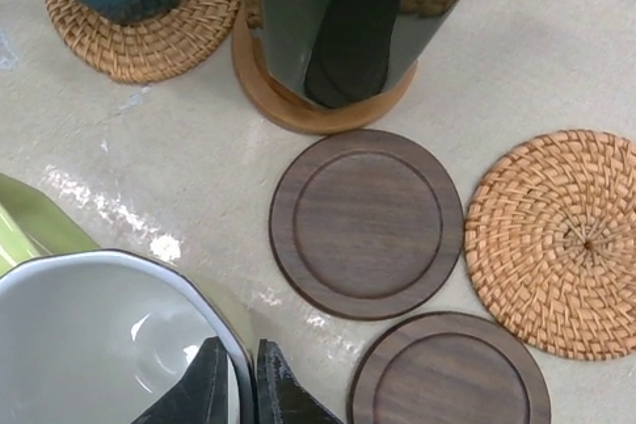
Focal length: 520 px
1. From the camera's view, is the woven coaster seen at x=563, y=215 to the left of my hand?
no
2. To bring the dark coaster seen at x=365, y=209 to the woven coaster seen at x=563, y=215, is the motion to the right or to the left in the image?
right
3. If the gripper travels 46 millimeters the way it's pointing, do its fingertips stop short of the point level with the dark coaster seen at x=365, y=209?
yes
